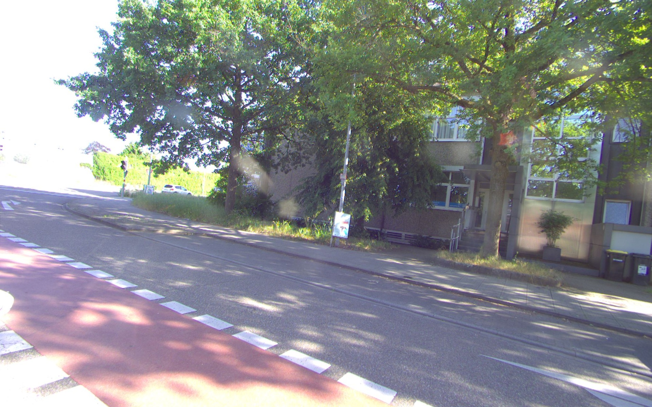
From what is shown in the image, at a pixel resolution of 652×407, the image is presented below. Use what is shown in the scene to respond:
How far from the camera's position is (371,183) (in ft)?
46.0

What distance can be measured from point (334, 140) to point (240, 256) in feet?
21.4

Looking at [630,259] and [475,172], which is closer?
[630,259]

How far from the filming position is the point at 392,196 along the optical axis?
51.5 feet

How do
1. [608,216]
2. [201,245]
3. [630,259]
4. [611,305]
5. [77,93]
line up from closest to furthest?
1. [611,305]
2. [201,245]
3. [630,259]
4. [77,93]
5. [608,216]

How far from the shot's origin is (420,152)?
14.3 m

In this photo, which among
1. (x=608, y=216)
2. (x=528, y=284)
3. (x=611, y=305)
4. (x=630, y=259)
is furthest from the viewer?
(x=608, y=216)

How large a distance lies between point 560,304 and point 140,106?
57.1 ft

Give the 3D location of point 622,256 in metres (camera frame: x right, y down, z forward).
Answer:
(10.36, 1.49, 11.74)

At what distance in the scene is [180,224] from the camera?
13.8 metres

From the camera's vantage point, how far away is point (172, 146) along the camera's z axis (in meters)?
17.8

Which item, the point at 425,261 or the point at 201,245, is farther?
the point at 425,261

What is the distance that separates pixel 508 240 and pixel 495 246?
5.74 metres

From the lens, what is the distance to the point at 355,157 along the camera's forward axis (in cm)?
1363

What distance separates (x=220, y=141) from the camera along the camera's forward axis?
1702 cm

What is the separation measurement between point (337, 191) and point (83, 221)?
963 centimetres

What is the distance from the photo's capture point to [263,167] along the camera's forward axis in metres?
23.2

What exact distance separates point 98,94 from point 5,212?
5148mm

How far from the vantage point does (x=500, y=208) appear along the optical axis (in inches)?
407

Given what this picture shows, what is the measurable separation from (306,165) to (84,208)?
13.2 metres

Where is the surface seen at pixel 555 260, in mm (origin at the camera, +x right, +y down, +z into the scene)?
(9611, 1959, 14152)

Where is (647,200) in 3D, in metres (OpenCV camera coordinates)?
(13.91, -0.49, 14.54)

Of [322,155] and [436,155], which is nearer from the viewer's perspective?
[322,155]
